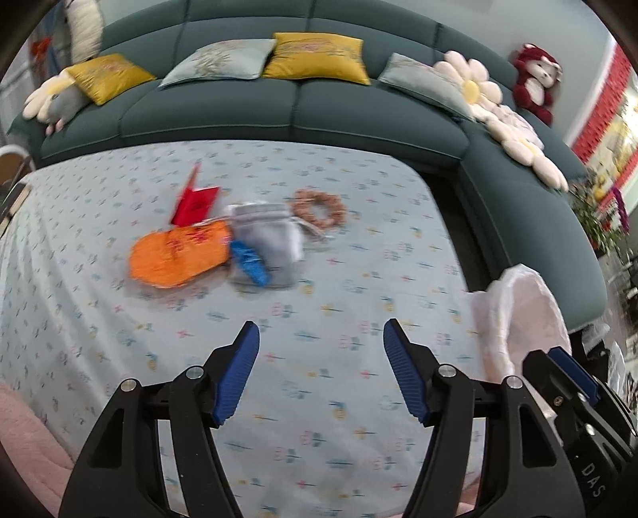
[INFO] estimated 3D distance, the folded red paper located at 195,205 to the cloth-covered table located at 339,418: 13 inches
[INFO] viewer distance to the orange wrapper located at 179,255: 10 inches
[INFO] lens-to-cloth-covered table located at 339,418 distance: 8 inches
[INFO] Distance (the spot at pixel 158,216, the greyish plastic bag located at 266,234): 7 inches
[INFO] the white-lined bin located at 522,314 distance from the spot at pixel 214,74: 47 inches
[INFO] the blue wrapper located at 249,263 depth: 10 inches
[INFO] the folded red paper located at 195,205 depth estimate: 12 inches
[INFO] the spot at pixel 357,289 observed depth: 11 inches
